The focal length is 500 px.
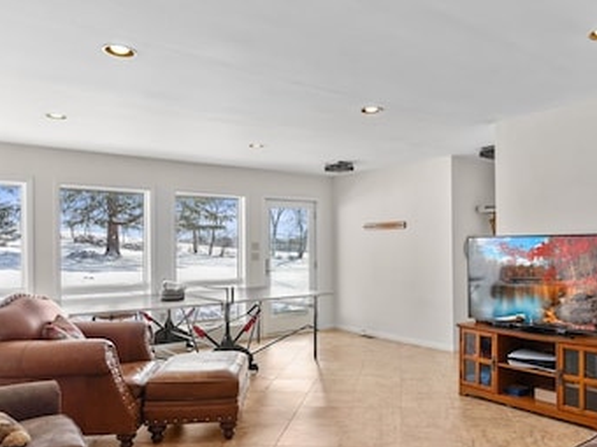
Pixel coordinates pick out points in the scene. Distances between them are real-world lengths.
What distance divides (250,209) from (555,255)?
4.29 m

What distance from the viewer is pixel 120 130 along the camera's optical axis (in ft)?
15.6

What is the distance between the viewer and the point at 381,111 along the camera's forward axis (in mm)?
3871

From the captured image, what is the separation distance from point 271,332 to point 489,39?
17.2 feet

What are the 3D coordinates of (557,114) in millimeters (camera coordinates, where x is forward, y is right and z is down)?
(3692, 2023, -845)

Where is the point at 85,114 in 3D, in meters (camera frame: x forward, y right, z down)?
(4.22, -1.63, -0.84)

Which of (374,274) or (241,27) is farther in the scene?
(374,274)

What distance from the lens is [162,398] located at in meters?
3.22

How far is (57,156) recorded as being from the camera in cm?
568

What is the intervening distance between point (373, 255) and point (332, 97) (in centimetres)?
354

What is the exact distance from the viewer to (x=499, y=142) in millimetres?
4138

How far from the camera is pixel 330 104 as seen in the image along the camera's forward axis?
371 centimetres

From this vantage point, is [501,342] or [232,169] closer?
[501,342]

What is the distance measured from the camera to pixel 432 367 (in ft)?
16.0

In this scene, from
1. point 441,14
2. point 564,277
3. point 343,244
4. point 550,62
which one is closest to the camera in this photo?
point 441,14

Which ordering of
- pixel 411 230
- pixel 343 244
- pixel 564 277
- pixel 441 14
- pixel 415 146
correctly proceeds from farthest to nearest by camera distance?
pixel 343 244, pixel 411 230, pixel 415 146, pixel 564 277, pixel 441 14

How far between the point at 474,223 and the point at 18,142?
16.1 feet

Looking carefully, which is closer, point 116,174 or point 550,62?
point 550,62

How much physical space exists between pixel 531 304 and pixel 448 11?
2.25 metres

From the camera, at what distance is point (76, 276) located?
579 centimetres

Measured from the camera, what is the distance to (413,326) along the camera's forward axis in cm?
605

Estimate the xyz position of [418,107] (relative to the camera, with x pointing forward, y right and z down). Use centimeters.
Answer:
(374, 93, -87)

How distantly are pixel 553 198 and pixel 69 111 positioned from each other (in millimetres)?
3807
